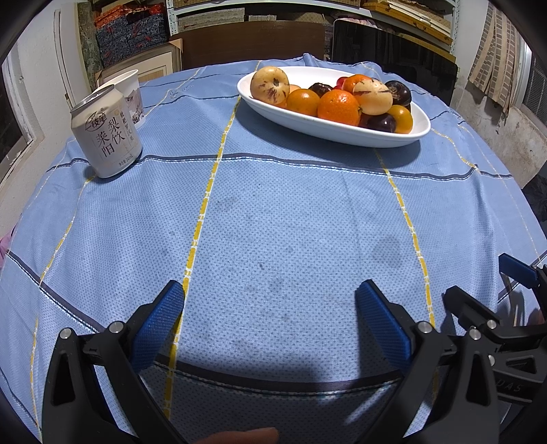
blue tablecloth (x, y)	[273, 222]
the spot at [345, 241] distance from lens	5 inches
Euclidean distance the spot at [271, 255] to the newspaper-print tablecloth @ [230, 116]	not found
